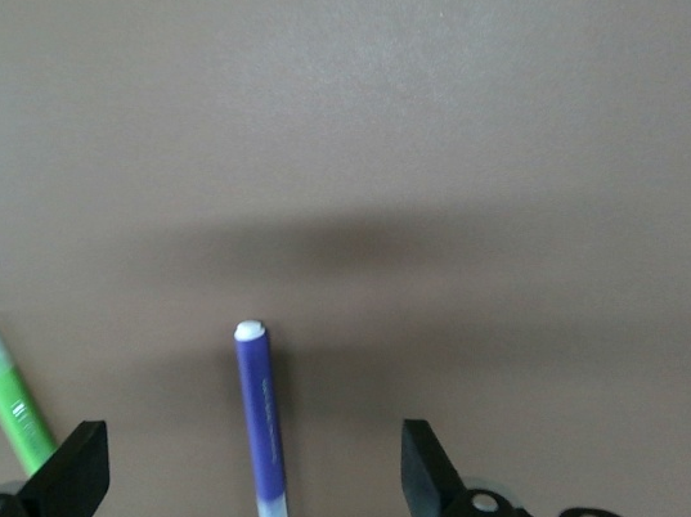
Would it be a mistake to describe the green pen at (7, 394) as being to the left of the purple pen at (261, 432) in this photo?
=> no
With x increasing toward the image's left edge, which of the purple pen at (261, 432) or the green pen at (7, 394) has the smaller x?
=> the purple pen
